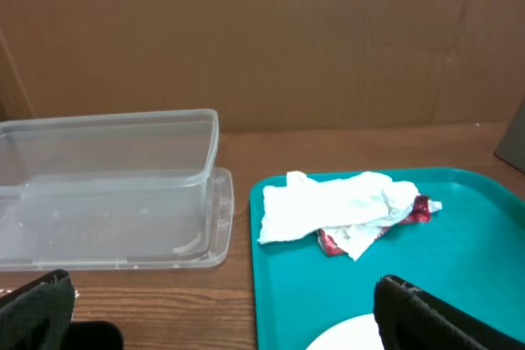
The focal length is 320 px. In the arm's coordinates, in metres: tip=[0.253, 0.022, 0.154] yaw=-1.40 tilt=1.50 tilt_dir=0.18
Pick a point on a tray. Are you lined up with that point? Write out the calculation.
Tray: at (463, 256)
Where the gripper would land, going straight down: below the image
Gap right in the image ≈ 0.222 m
Gap up in the image ≈ 0.160 m
Image right, in the arm's axes = (cos(yaw), sin(yaw)) = (cos(-1.40), sin(-1.40)) = (0.170, -0.985)
Image up, in the arm's axes = (-sin(yaw), cos(yaw)) = (0.985, 0.170)
Move = gap right * image right + gap up * image up = 0.222 * (0.170, -0.985) + 0.160 * (0.985, 0.170) = (0.195, -0.191) m
Target = tip + move = (0.253, 0.022) + (0.195, -0.191) = (0.448, -0.169) m
Length of the move = sqrt(0.195^2 + (-0.191)^2) = 0.273 m
Lined up (within 0.02 m)? 0.273 >= 0.02, so no
